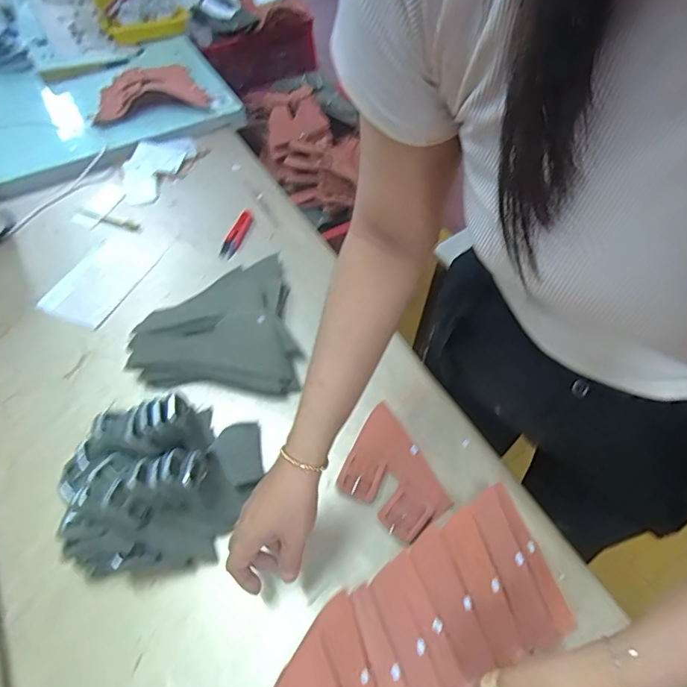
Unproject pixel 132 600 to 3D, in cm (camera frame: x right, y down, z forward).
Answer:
(-21.0, 25.8, 49.8)

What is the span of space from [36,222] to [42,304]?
0.190 metres

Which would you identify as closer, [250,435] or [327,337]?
[327,337]

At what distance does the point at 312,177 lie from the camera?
1.042 metres

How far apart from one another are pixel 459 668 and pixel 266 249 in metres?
0.593

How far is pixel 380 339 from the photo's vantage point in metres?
0.427

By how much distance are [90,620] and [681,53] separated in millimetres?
616

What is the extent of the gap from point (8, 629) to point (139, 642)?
13.9cm

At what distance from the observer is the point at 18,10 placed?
4.016 feet

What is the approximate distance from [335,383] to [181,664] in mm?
308

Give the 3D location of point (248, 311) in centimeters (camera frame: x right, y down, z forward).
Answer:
(-12.7, -4.4, 65.8)

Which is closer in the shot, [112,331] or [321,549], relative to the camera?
[321,549]

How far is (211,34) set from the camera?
5.170 feet

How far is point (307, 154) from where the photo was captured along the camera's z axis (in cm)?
106.3

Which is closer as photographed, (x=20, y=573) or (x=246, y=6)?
(x=20, y=573)

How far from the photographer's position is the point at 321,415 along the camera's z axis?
415mm

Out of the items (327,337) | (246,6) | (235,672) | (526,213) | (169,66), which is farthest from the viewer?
(246,6)

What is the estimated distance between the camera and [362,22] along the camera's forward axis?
23.9 cm

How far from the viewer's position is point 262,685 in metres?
0.453

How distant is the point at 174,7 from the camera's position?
3.802 feet

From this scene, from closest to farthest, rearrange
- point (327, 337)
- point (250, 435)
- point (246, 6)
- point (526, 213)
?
point (526, 213) → point (327, 337) → point (250, 435) → point (246, 6)

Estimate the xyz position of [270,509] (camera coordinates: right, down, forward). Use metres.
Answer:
(-0.063, 0.146, 0.428)

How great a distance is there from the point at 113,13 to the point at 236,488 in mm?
1155
